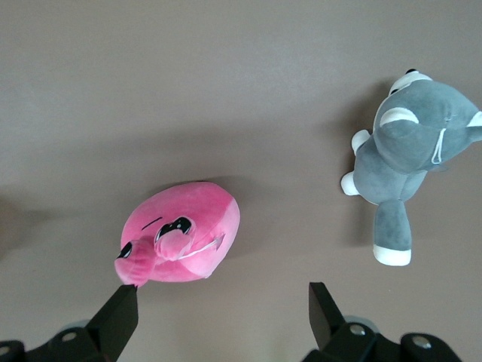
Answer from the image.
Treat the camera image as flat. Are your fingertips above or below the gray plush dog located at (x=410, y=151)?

below

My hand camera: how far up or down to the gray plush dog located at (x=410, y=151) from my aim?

7.4 cm up

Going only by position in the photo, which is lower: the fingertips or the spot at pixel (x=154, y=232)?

the fingertips

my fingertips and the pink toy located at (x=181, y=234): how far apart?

17.7 cm

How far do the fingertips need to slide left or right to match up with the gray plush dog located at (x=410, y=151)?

21.9 cm to the right

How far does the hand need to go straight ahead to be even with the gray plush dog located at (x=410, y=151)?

19.9 cm

